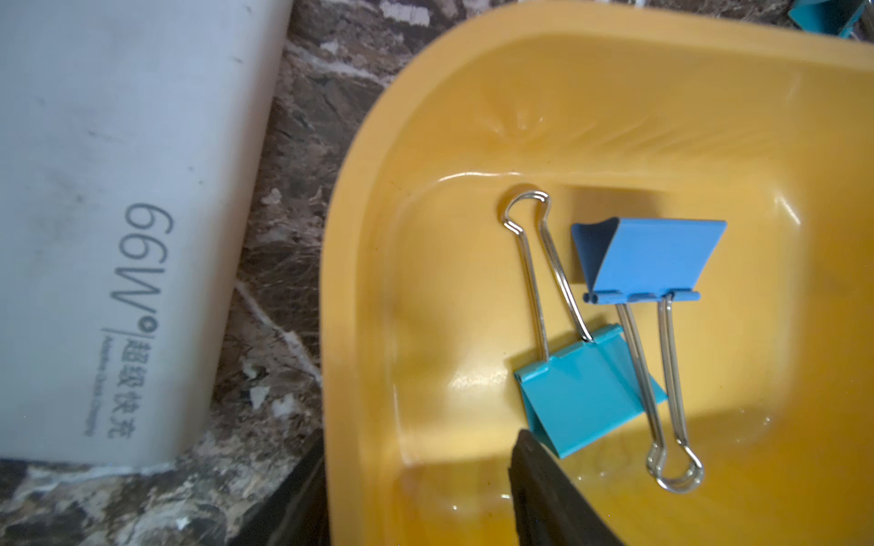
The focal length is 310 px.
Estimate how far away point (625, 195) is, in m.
0.133
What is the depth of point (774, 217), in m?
0.152
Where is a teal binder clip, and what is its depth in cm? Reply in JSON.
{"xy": [581, 387], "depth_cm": 12.7}
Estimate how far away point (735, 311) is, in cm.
15.1
